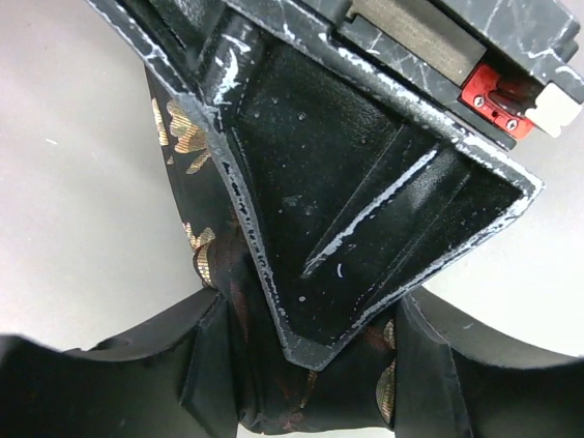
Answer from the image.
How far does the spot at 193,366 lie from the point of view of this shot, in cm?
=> Approximately 7.5 centimetres.
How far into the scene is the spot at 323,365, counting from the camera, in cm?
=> Approximately 10.9 centimetres.
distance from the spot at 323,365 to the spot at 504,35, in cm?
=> Approximately 8.7 centimetres.
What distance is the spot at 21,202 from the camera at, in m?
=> Approximately 0.167 metres.
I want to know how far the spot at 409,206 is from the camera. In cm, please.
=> Approximately 8.6 centimetres.
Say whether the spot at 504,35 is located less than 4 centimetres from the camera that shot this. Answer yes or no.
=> No.
